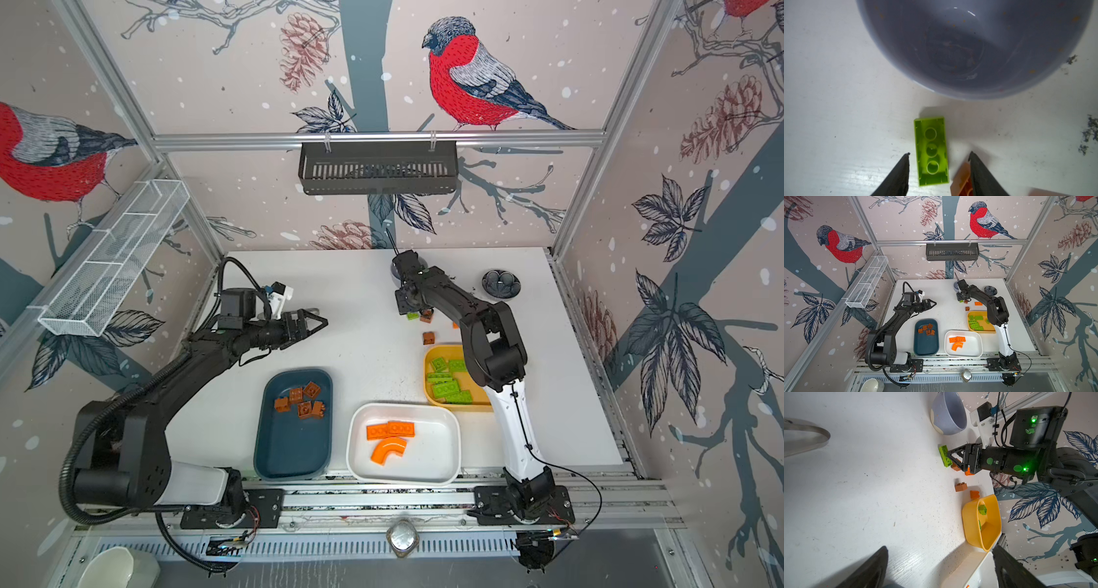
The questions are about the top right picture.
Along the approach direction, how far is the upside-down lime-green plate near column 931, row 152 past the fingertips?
Ignoring sideways offset, the upside-down lime-green plate near column 931, row 152 is ahead of the fingertips along the tool axis by 17 millimetres.

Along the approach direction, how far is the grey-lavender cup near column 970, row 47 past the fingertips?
Ignoring sideways offset, the grey-lavender cup near column 970, row 47 is ahead of the fingertips along the tool axis by 68 millimetres.

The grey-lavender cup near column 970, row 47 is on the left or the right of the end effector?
To reach the grey-lavender cup near column 970, row 47, the hand has to go right.

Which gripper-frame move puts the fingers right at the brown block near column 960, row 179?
The end effector reaches the brown block near column 960, row 179 with its fingertips after moving 21 millimetres to the right, 35 millimetres down and 3 millimetres forward.

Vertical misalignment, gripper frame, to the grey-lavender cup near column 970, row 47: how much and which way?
On the wrist cam picture, the grey-lavender cup near column 970, row 47 is away from where the fingers aim, vertically, by 77 millimetres up.

